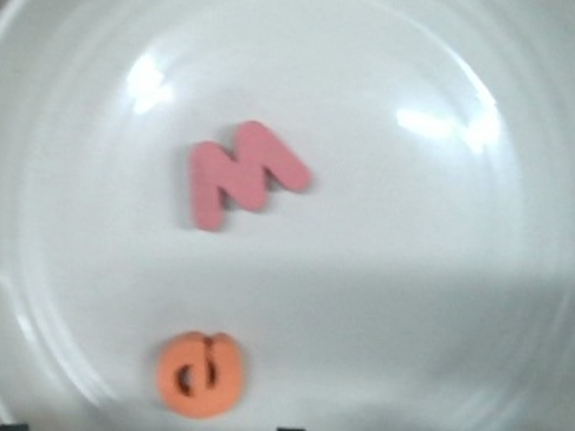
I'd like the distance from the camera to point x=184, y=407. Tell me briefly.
About 19.9 centimetres.
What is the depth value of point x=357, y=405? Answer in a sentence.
It's roughly 21.0 centimetres from the lens.
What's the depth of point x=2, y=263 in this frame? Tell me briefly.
About 18.2 centimetres.
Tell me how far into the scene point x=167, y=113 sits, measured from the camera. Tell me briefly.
Roughly 19.4 centimetres from the viewpoint.
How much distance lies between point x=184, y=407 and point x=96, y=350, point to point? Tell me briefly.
3.2 centimetres or so.
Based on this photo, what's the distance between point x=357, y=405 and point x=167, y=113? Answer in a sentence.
The distance is about 10.6 centimetres.
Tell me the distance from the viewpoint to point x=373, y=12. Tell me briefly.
19.8 centimetres or so.
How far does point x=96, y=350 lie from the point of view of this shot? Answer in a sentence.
I'd estimate 19.6 centimetres.
